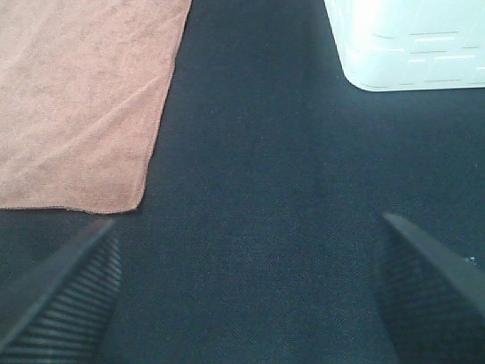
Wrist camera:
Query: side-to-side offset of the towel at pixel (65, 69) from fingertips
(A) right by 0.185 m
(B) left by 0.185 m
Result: B
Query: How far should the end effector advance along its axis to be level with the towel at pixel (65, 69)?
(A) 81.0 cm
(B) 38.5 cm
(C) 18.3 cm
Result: B
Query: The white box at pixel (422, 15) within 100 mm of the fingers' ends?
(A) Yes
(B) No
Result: B
